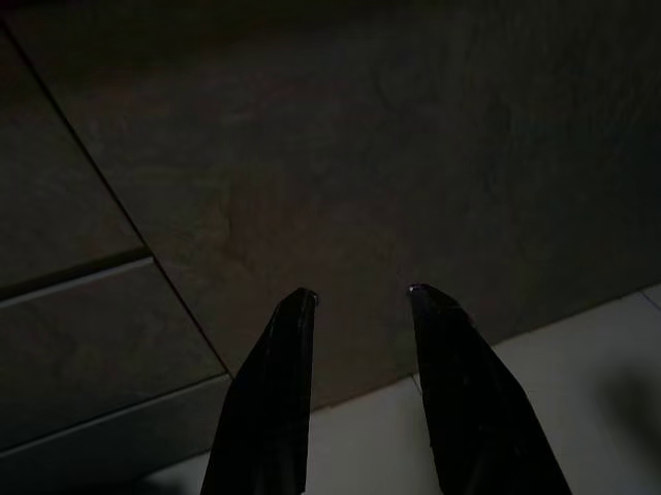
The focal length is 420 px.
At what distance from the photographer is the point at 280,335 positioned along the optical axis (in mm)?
84

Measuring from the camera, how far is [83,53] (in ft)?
0.774

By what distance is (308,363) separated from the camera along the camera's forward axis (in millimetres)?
88

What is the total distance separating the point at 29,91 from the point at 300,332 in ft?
0.829

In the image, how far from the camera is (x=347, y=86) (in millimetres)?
305

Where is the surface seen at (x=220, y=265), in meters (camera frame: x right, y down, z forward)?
(-0.106, 0.023, 0.401)

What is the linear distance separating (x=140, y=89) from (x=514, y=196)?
0.397 m

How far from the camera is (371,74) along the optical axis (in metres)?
0.304

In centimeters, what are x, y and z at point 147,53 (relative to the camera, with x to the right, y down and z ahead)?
(-10.8, -11.1, 24.6)

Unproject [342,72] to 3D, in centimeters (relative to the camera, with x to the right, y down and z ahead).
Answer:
(0.8, -11.9, 29.6)

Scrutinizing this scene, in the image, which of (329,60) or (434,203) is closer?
(329,60)

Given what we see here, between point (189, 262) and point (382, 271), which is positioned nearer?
point (189, 262)

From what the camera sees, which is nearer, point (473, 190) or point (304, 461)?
point (304, 461)

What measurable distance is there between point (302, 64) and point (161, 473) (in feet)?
2.753

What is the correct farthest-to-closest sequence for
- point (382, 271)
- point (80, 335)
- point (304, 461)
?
point (382, 271), point (80, 335), point (304, 461)

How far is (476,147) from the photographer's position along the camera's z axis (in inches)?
15.65

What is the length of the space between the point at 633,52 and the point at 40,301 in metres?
0.569

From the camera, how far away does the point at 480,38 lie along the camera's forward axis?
1.022 feet

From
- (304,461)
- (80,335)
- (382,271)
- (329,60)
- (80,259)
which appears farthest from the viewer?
(382,271)

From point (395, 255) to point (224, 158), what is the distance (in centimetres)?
24.1

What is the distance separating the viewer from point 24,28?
0.220 metres

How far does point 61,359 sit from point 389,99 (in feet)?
1.334

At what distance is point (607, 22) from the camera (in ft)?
1.113
